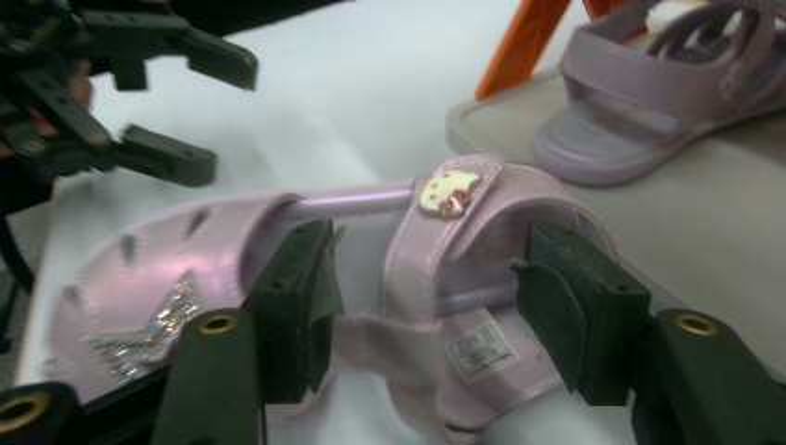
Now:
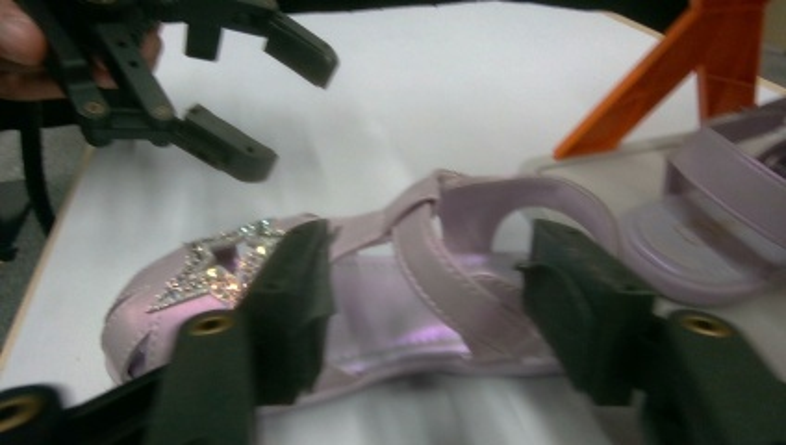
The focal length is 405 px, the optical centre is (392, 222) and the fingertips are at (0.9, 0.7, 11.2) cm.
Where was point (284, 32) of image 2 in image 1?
[201, 46]
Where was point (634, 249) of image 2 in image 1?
[550, 152]
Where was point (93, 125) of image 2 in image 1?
[37, 163]
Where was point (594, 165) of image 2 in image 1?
[514, 98]
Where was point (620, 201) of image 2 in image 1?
[537, 120]
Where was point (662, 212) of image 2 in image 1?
[570, 116]
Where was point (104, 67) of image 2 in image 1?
[39, 114]
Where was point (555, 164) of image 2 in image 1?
[479, 104]
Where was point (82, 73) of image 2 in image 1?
[16, 118]
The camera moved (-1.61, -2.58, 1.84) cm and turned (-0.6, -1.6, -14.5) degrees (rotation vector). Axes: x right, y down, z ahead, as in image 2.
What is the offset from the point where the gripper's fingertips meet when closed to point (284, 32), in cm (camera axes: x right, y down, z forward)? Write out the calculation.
In image 1: (201, 46)
Lens distortion: small
Corrected for the turn = (201, 46) rotated by (0.6, 1.6, 14.5) degrees = (264, 2)
Disparity in y = 2 − 32 = -30 px
Pixels from centre = 2 − 222 = -220 px
Depth = (focal length × move down − pixels from centre × move ahead) ÷ disparity = (405 × (-2.58) − (-220) × 1.84) ÷ (-30) = (-1044.9 − (-404.8)) ÷ (-30) = -640.1 ÷ (-30) = 21.3 cm
Right of the camera = (x − centre x) × depth ÷ focal length = (284 − 392) × 21.3 ÷ 405 = -5.7 cm
Down from the camera = (y − centre y) × depth ÷ focal length = (32 − 222) × 21.3 ÷ 405 = -10.0 cm
Offset = (right, down, depth) − fingertips = (-5.7, -10.0, 21.3) − (0.9, 0.7, 11.2) = (-6.6, -10.7, 10.1) cm
Is that point where the fingertips would close? no
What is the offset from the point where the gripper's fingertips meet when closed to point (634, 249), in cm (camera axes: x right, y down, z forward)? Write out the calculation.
In image 1: (550, 152)
Lens distortion: small
Corrected for the turn = (550, 152) rotated by (0.6, 1.6, 14.5) degrees = (577, 191)
Disparity in y = 191 − 249 = -58 px
Pixels from centre = 191 − 222 = -31 px
Depth = (focal length × move down − pixels from centre × move ahead) ÷ disparity = (405 × (-2.58) − (-31) × 1.84) ÷ (-58) = (-1044.9 − (-57.04)) ÷ (-58) = -987.86 ÷ (-58) = 17.0 cm
Right of the camera = (x − centre x) × depth ÷ focal length = (634 − 392) × 17.0 ÷ 405 = 10.2 cm
Down from the camera = (y − centre y) × depth ÷ focal length = (249 − 222) × 17.0 ÷ 405 = 1.1 cm
Offset = (right, down, depth) − fingertips = (10.2, 1.1, 17.0) − (0.9, 0.7, 11.2) = (9.3, 0.4, 5.8) cm
Is that point where the fingertips would close? no
